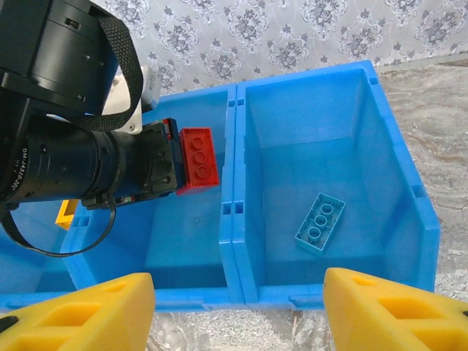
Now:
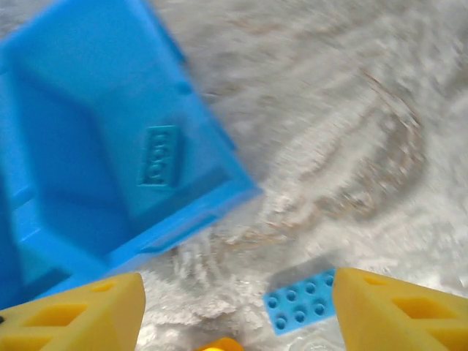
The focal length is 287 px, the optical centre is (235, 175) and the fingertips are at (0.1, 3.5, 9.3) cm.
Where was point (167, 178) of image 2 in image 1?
[323, 244]
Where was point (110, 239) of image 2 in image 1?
[260, 273]
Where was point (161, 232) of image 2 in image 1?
[314, 292]
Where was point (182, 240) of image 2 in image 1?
[314, 308]
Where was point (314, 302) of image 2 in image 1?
out of view
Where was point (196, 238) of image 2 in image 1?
[324, 312]
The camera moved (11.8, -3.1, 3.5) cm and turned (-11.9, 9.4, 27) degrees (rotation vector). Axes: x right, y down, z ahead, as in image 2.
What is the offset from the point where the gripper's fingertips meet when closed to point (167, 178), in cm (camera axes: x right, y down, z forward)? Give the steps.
Same point in image 1: (323, 244)
Lens distortion: small
Corrected for the turn = (323, 244) rotated by (11.9, -9.4, -27) degrees = (281, 150)
Parallax in x = 281 - 167 = 114 px
Pixels from centre = 281 - 235 = 46 px
Depth = (focal length × move right - pixels from centre × move ahead) / parallax = (287 × 11.8 - 46 × 3.5) / 114 = (3386.6 - 161) / 114 = 3225.6 / 114 = 28.3 cm
Right of the camera = (x - centre x) × depth / focal length = (167 - 235) × 28.3 / 287 = -6.7 cm
Down from the camera = (y - centre y) × depth / focal length = (178 - 175) × 28.3 / 287 = 0.3 cm
From the fingertips = (right, down, depth) - fingertips = (-6.7, 0.3, 28.3) - (0.1, 3.5, 9.3) = (-6.8, -3.2, 19.0) cm
Between the fingers? no
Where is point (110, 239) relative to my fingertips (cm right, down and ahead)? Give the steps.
Same point in image 1: (260, 273)
Lens distortion: small
Corrected for the turn = (260, 273) rotated by (11.9, -9.4, -27) degrees = (240, 201)
Parallax in x = 240 - 110 = 130 px
Pixels from centre = 240 - 235 = 5 px
Depth = (focal length × move right - pixels from centre × move ahead) / parallax = (287 × 11.8 - 5 × 3.5) / 130 = (3386.6 - 17.5) / 130 = 3369.1 / 130 = 25.9 cm
Right of the camera = (x - centre x) × depth / focal length = (110 - 235) × 25.9 / 287 = -11.3 cm
Down from the camera = (y - centre y) × depth / focal length = (239 - 175) × 25.9 / 287 = 5.8 cm
From the fingertips = (right, down, depth) - fingertips = (-11.3, 5.8, 25.9) - (0.1, 3.5, 9.3) = (-11.4, 2.3, 16.6) cm
Between the fingers? no
